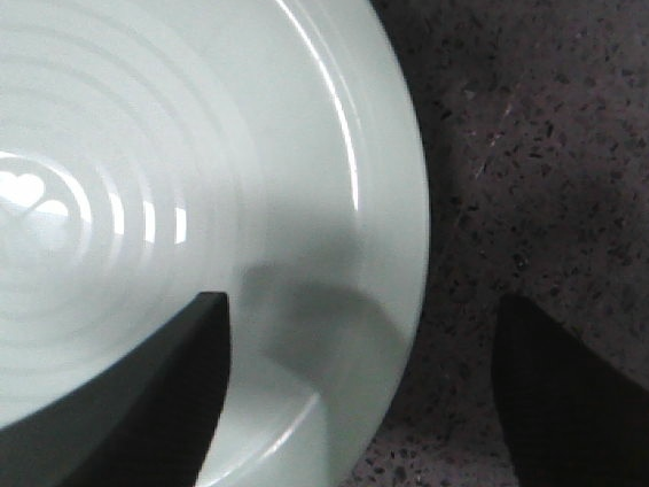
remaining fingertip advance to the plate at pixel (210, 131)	3.3cm
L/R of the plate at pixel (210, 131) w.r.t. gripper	left
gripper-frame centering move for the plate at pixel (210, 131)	left: 3.7cm, then up: 3.5cm
